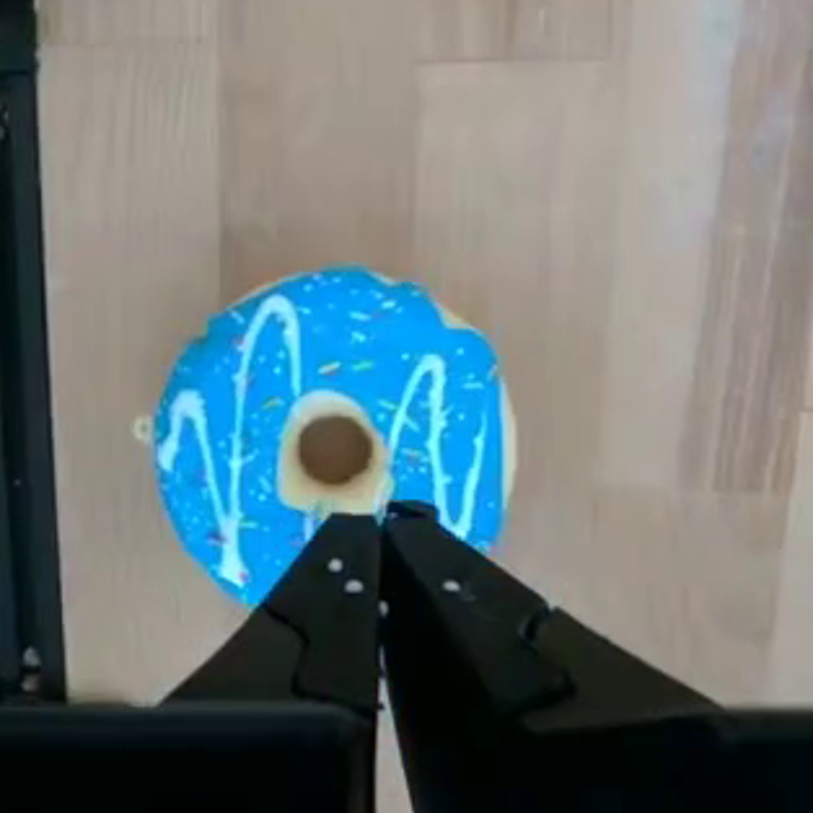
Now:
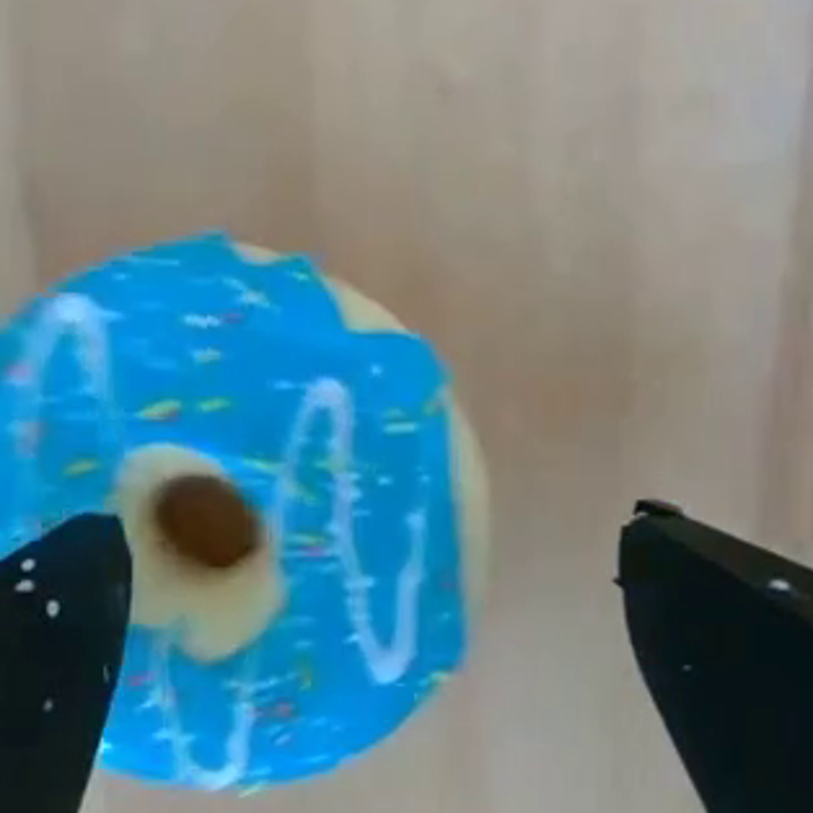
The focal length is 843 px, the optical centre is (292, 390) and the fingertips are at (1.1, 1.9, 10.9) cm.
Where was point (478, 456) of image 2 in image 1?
[512, 411]
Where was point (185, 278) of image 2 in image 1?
[347, 289]
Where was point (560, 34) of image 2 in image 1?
[570, 160]
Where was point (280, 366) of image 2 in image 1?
[404, 345]
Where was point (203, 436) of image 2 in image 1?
[353, 385]
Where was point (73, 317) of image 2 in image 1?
[278, 309]
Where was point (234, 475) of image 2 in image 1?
[367, 411]
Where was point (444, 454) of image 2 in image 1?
[496, 404]
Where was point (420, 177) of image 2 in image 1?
[480, 239]
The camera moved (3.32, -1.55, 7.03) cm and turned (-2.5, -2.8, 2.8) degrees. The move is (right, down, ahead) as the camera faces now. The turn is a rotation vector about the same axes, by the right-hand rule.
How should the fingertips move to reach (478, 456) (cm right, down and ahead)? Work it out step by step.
Same point in image 1: (512, 411)
Lens distortion: small
Corrected for the turn = (512, 411) rotated by (2.5, 2.8, -2.8) degrees = (557, 362)
Parallax in y = 362 - 456 = -94 px
Pixels from centre = 362 - 390 = -28 px
Depth = (focal length × move down - pixels from centre × move ahead) / parallax = (843 × (-1.55) - (-28) × 7.03) / (-94) = (-1306.65 - (-196.84)) / (-94) = -1109.81 / (-94) = 11.8 cm
Right of the camera = (x - centre x) × depth / focal length = (478 - 292) × 11.8 / 843 = 2.6 cm
Down from the camera = (y - centre y) × depth / focal length = (456 - 390) × 11.8 / 843 = 0.9 cm
Offset = (right, down, depth) - fingertips = (2.6, 0.9, 11.8) - (1.1, 1.9, 10.9) = (1.5, -1.0, 0.9) cm
Between the fingers? maybe
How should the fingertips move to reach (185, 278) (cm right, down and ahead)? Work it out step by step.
Same point in image 1: (347, 289)
Lens distortion: small
Corrected for the turn = (347, 289) rotated by (2.5, 2.8, -2.8) degrees = (383, 247)
Parallax in x = 383 - 185 = 198 px
Pixels from centre = 383 - 292 = 91 px
Depth = (focal length × move right - pixels from centre × move ahead) / parallax = (843 × 3.32 - 91 × 7.03) / 198 = (2798.76 - 639.73) / 198 = 2159.03 / 198 = 10.9 cm
Right of the camera = (x - centre x) × depth / focal length = (185 - 292) × 10.9 / 843 = -1.4 cm
Down from the camera = (y - centre y) × depth / focal length = (278 - 390) × 10.9 / 843 = -1.4 cm
Offset = (right, down, depth) - fingertips = (-1.4, -1.4, 10.9) - (1.1, 1.9, 10.9) = (-2.5, -3.3, 0.0) cm
Between the fingers? no
